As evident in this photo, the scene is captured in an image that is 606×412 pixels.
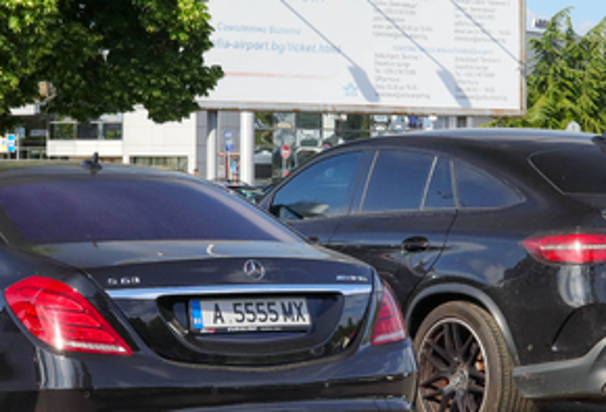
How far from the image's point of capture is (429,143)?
341 inches

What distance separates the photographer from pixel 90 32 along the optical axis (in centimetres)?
2831

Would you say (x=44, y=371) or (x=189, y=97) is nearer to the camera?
(x=44, y=371)

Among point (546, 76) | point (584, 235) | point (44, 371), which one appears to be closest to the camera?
point (44, 371)

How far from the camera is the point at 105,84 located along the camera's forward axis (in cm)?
2800

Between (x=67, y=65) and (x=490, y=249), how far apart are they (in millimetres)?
20319

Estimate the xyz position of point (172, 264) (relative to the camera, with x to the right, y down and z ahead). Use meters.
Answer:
(-0.49, 0.22, 5.57)

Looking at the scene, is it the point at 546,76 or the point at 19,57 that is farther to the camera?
the point at 546,76

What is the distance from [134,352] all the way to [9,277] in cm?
59

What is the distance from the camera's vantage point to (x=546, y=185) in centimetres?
776

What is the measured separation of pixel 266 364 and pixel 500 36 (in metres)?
38.6

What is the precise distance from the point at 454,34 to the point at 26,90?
735 inches

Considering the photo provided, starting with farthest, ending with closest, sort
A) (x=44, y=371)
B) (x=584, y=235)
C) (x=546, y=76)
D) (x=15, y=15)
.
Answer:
(x=546, y=76) → (x=15, y=15) → (x=584, y=235) → (x=44, y=371)

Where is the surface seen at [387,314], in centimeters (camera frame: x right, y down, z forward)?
(34, 44, 605)

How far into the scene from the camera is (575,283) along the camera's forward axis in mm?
7342

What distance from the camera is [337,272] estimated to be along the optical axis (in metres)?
5.90

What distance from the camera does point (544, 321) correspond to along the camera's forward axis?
744 cm

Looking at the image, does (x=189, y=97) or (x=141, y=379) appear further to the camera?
(x=189, y=97)

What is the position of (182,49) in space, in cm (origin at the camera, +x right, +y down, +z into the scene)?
(-240, -313, 2959)

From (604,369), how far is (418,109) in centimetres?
3490

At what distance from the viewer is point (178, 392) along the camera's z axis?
539 cm

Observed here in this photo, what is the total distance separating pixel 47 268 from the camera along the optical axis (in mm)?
5526

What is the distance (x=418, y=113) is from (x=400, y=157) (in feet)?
110
